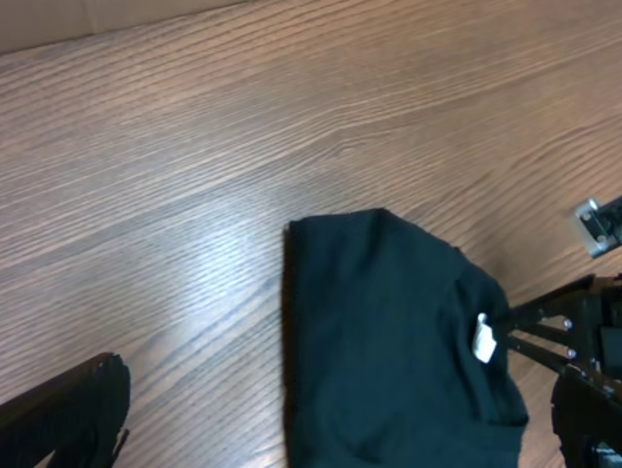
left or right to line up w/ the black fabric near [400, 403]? right
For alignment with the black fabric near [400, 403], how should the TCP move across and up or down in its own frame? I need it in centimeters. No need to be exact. 5 right / 23 down
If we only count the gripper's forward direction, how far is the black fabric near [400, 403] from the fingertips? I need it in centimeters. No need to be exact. 20
